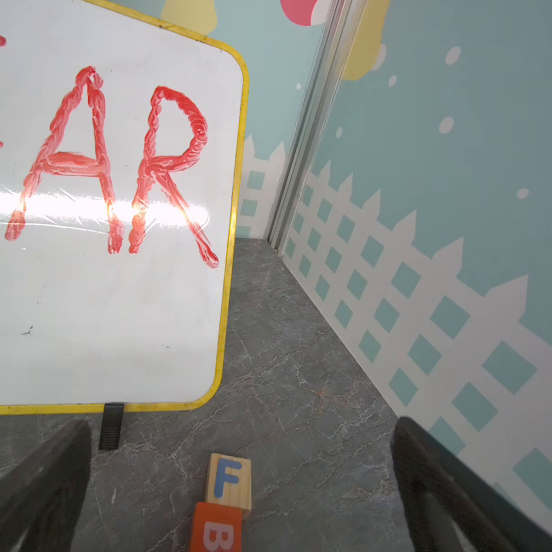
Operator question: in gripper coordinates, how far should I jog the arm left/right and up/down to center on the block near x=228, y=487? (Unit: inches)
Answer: 0.4 inches left; 5.0 inches down
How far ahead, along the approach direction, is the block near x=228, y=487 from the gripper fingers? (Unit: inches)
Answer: approx. 2.4 inches
